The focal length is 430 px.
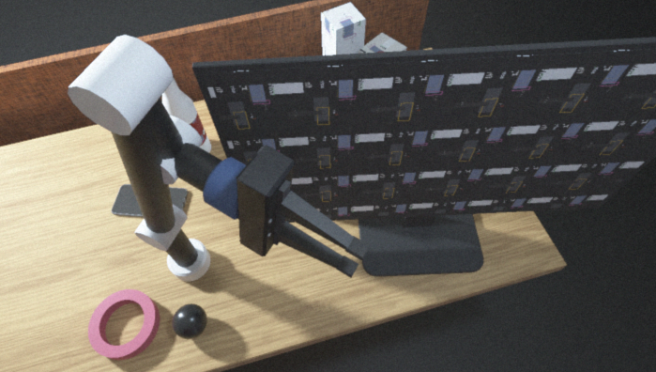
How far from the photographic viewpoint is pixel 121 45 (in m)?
0.327

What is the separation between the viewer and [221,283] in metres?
0.782

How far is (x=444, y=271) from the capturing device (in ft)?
2.552

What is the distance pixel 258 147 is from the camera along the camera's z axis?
56.3cm

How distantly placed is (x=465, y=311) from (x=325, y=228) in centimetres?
108.9

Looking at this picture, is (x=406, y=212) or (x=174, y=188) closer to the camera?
(x=406, y=212)

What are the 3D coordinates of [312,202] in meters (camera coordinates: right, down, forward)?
(-0.025, 0.026, 0.699)

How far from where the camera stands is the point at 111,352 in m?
0.701

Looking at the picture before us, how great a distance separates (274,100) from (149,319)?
47.0 centimetres

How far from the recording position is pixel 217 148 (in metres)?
0.936

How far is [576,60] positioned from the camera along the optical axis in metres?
0.457

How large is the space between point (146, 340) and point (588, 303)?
4.253ft

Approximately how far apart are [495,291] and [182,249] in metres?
1.059

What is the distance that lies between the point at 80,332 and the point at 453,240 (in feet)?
2.244

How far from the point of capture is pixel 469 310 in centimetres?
136.7

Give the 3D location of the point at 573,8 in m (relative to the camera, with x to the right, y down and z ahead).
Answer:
(1.188, -0.857, 2.087)

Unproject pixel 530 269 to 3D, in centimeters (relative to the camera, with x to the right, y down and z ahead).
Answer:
(36.3, 14.8, 78.8)

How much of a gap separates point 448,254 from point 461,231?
54 mm

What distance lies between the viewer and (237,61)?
1.442ft
